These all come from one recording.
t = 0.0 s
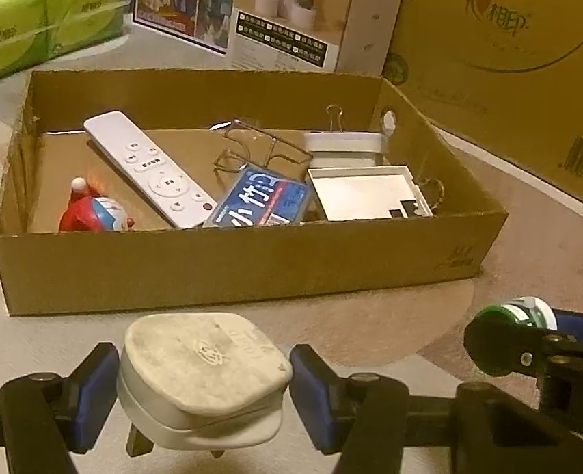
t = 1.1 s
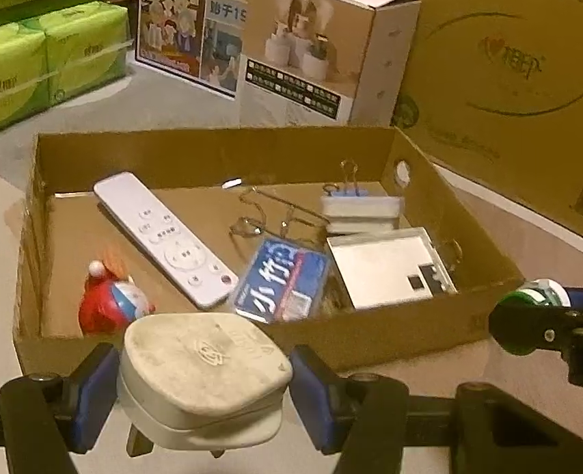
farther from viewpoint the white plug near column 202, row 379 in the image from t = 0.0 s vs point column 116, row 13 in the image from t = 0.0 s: point column 116, row 13 in the image from t = 0.0 s
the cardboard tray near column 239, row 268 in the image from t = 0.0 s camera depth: 29 centimetres
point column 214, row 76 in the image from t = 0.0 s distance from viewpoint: 43 centimetres
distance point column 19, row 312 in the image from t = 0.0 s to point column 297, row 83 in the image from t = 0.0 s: 31 centimetres
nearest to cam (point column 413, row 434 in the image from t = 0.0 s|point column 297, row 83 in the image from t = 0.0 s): point column 413, row 434 in the image from t = 0.0 s
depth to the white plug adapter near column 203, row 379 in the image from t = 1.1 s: 13 centimetres
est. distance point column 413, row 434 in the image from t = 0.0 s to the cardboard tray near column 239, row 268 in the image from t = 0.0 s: 20 centimetres
